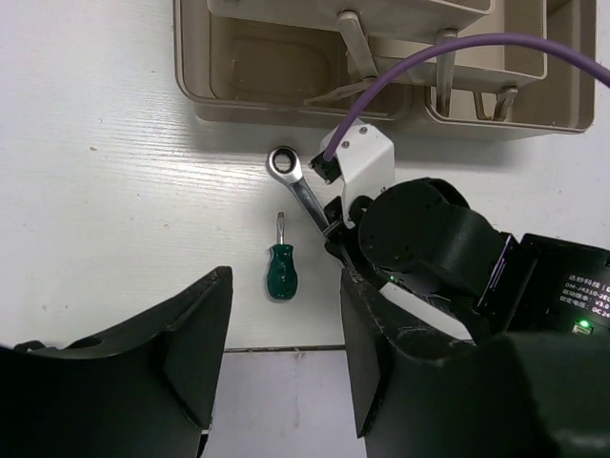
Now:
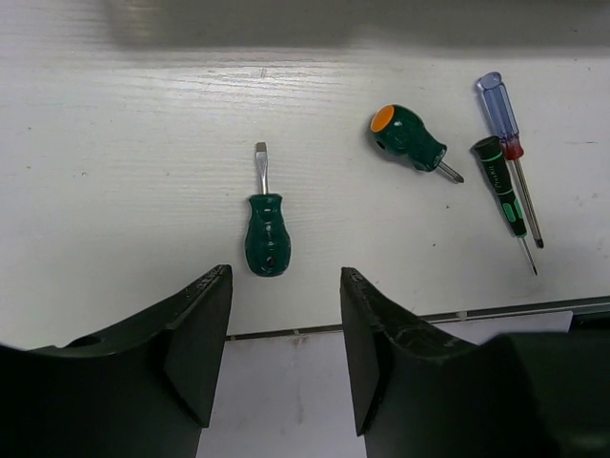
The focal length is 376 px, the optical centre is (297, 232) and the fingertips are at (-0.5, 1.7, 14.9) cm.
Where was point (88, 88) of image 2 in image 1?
[177, 173]
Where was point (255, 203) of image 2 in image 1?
[277, 249]
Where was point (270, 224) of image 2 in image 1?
[284, 264]
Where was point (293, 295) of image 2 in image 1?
[298, 318]
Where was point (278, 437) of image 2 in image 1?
[279, 439]
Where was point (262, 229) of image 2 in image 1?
[279, 267]
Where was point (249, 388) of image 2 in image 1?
[259, 393]
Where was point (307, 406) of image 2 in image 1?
[303, 413]
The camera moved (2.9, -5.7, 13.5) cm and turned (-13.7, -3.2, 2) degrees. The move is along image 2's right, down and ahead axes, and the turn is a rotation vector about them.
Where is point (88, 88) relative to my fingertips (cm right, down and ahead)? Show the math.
In image 1: (177, 173)
Lens distortion: small
Corrected for the turn = (177, 173) rotated by (13.7, 3.2, -2) degrees = (189, 81)
Parallax in x = 189 - 88 = 101 px
Pixels from centre = 189 - 297 = -108 px
Depth = (focal length * move right - pixels from centre * move ahead) / parallax = (376 * 2.9 - (-108) * 13.5) / 101 = (1090.4 - (-1458)) / 101 = 2548.4 / 101 = 25.2 cm
Right of the camera: about -14.3 cm
Down from the camera: about -9.8 cm
From the fingertips = (right, down, depth) - fingertips = (-14.3, -9.8, 25.2) - (-0.5, 1.7, 14.9) = (-13.8, -11.5, 10.3) cm
Between the fingers? no
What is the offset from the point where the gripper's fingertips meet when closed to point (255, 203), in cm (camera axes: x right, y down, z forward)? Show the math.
In image 1: (277, 249)
Lens distortion: small
Corrected for the turn = (277, 249) rotated by (13.7, 3.2, -2) degrees = (297, 159)
Parallax in y = 159 - 203 = -44 px
Pixels from centre = 159 - 232 = -73 px
Depth = (focal length * move down - pixels from centre * move ahead) / parallax = (376 * (-5.7) - (-73) * 13.5) / (-44) = (-2143.2 - (-985.5)) / (-44) = -1157.7 / (-44) = 26.3 cm
Right of the camera = (x - centre x) * depth / focal length = (255 - 297) * 26.3 / 376 = -2.9 cm
Down from the camera = (y - centre y) * depth / focal length = (203 - 232) * 26.3 / 376 = -2.0 cm
From the fingertips = (right, down, depth) - fingertips = (-2.9, -2.0, 26.3) - (-0.5, 1.7, 14.9) = (-2.4, -3.7, 11.4) cm
Between the fingers? no
